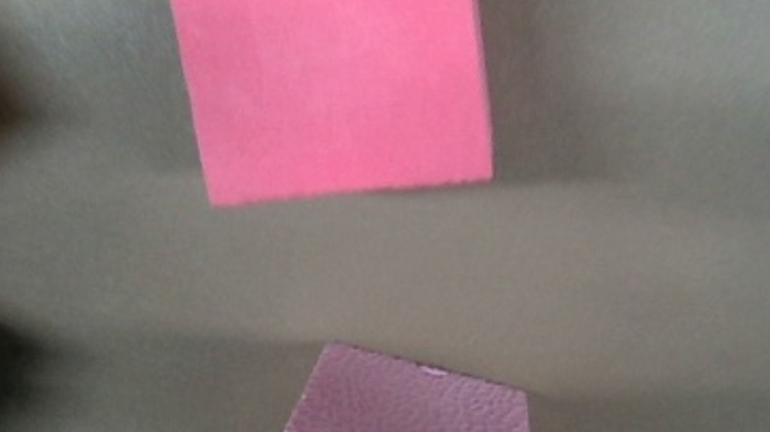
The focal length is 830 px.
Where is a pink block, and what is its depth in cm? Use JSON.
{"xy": [326, 15], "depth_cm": 15.8}
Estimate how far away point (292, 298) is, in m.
0.24
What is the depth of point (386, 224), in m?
0.23
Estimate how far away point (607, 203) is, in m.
0.23
